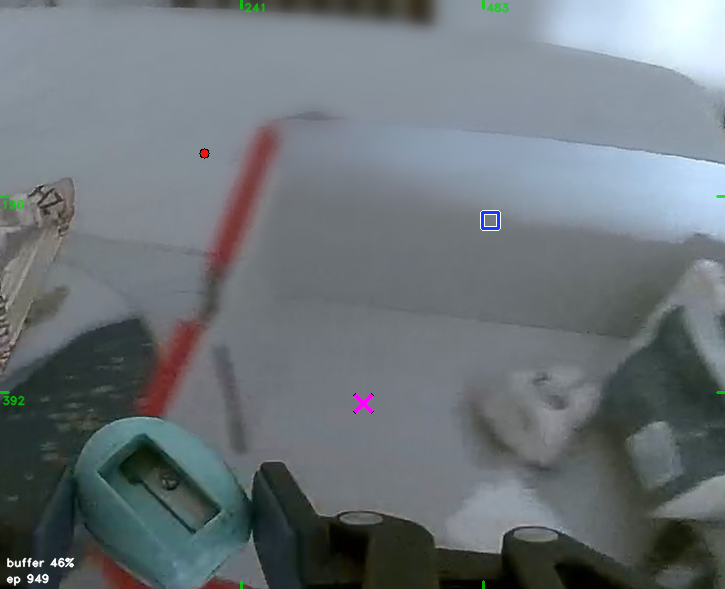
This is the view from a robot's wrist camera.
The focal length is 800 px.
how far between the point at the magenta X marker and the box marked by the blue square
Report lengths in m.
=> Roughly 0.098 m in a straight line.
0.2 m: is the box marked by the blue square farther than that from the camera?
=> yes
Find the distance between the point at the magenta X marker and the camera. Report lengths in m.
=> Maybe 0.344 m.
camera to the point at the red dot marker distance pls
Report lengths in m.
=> About 0.499 m.
